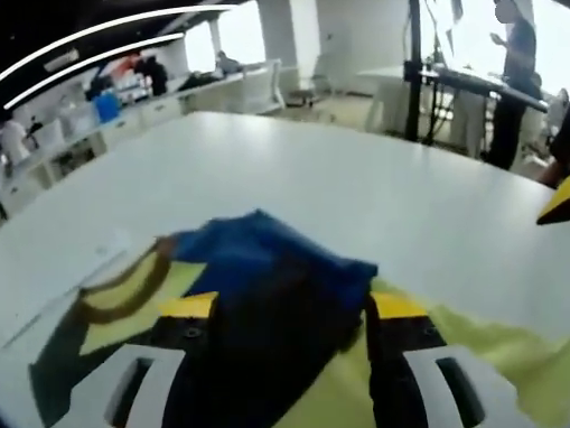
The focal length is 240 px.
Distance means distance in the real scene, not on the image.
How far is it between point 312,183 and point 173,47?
6519mm

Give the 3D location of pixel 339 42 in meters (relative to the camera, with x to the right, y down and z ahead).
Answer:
(1.022, -3.229, 3.556)

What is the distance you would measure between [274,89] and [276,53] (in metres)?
2.203

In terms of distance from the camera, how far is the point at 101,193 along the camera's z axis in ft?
1.206

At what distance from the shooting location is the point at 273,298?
168 mm

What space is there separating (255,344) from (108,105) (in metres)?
2.260

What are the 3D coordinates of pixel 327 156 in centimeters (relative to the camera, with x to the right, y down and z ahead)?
(6.7, -9.0, 36.2)

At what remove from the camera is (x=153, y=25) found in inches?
146.85

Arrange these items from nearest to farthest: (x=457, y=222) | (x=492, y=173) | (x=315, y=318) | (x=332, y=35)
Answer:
(x=315, y=318) < (x=457, y=222) < (x=492, y=173) < (x=332, y=35)

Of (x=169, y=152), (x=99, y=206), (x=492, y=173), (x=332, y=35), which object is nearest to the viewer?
(x=492, y=173)

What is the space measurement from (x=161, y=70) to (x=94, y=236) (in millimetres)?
4454

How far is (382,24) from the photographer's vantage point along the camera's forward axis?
9.529 feet

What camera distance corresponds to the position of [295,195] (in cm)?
28.5

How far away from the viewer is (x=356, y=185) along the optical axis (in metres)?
0.287

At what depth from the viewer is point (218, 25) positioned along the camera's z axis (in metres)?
4.167

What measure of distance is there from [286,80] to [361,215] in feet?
10.632

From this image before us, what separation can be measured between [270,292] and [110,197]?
0.360 m

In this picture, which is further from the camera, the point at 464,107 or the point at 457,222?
the point at 464,107

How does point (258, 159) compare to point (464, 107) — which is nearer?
point (258, 159)

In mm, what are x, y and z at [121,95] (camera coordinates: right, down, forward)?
(-4025, -2768, 4245)

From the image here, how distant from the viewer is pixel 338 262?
180 mm

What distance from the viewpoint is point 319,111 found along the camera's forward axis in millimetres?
3377

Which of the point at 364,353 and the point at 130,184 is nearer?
the point at 364,353
